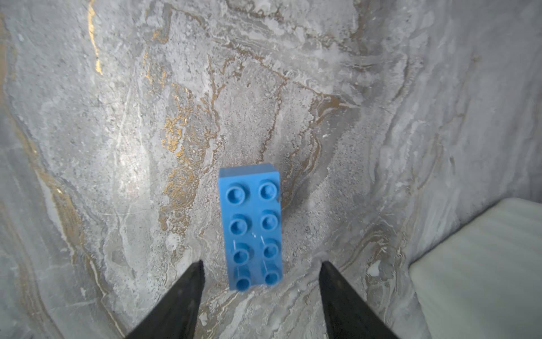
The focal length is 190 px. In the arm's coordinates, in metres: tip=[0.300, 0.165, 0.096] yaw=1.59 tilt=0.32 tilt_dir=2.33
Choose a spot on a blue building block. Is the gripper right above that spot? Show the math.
Blue building block: pixel (252, 226)
Where the gripper would land: (259, 260)
Offset right in the image ≈ -0.005 m
Offset up in the image ≈ 0.019 m
Image right, in the arm's axes = (cos(yaw), sin(yaw)) = (cos(1.59), sin(1.59)) = (-0.019, 1.000)
Image up, in the arm's axes = (-sin(yaw), cos(yaw)) = (-1.000, -0.019)
Move = offset right × image right + offset up × image up = -0.005 × (-0.019, 1.000) + 0.019 × (-1.000, -0.019) = (-0.019, -0.005) m
Target = tip + move = (0.300, 0.165) + (-0.019, -0.005) = (0.281, 0.160) m
Distance to move = √((-0.019)² + (-0.005)²) = 0.01965 m
Lined up (within 0.02 m)? 0.01965 < 0.02, so yes
